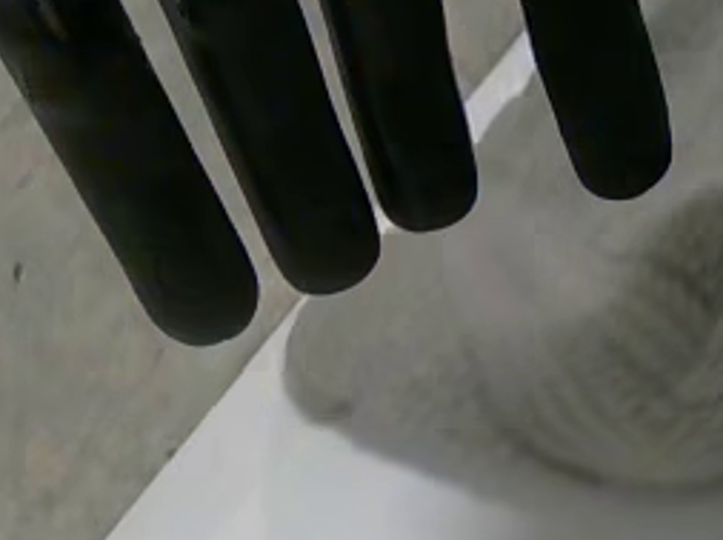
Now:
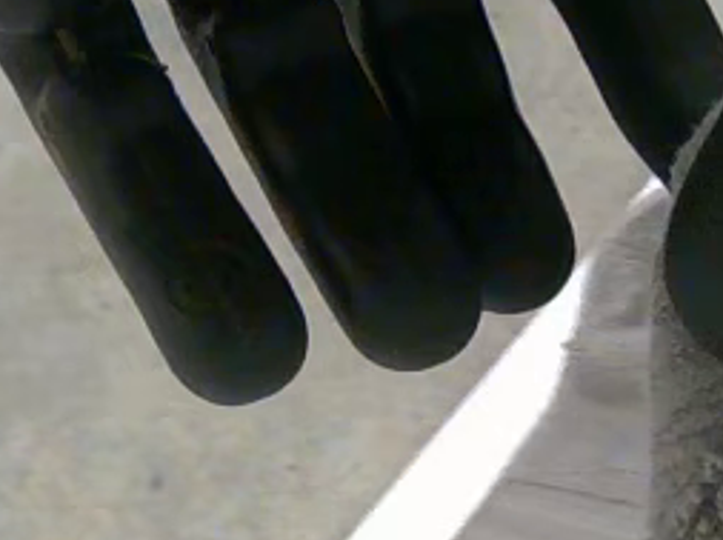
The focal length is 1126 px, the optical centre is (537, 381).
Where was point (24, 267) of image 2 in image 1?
out of view
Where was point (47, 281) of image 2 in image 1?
out of view
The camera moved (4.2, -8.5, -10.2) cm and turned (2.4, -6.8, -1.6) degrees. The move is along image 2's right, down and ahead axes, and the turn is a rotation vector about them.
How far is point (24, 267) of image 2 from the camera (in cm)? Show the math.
Same point in image 1: out of view, so can't triangulate
Estimated depth ≈ 57.8 cm
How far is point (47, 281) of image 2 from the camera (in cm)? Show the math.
Same point in image 1: out of view, so can't triangulate
Estimated depth ≈ 58.2 cm
